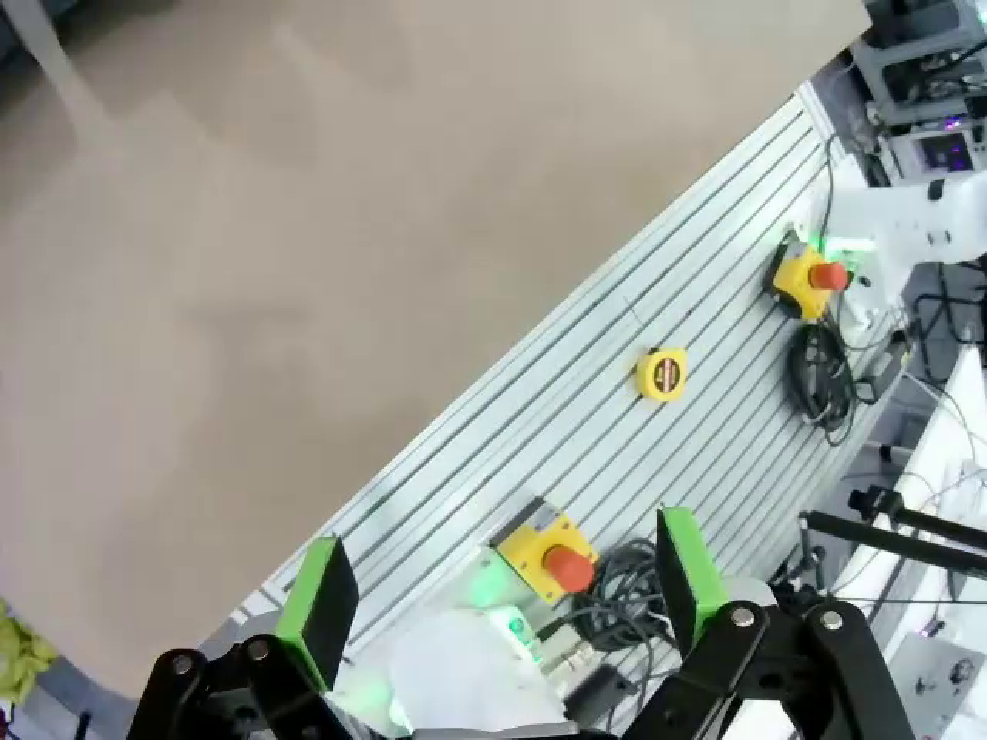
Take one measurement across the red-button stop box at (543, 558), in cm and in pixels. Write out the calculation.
Physical size ≈ 7.2 cm
Opposite edges: (523, 577), (575, 529)
Apparent size = √((575 - 523)² + (577 - 529)²) = 71 px
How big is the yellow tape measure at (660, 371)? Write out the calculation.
Physical size ≈ 6.0 cm
Opposite edges: (660, 347), (660, 401)
Apparent size = 401 - 347 = 54 px
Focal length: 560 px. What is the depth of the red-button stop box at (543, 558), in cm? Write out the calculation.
Depth = focal length · physical size / apparent size = 560 · 7.2 / 71 = 56.8 cm
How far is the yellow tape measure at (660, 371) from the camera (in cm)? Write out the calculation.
Depth = focal length · physical size / apparent size = 560 · 6.0 / 54 = 62.2 cm
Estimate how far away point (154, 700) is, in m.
0.081
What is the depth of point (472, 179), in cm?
38.3
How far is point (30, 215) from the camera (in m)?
0.263
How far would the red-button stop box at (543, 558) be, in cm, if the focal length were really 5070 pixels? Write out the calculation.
Depth = focal length · physical size / apparent size = 5070 · 7.2 / 71 = 514.1 cm
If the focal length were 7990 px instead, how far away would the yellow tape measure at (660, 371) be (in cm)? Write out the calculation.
Depth = focal length · physical size / apparent size = 7990 · 6.0 / 54 = 887.8 cm
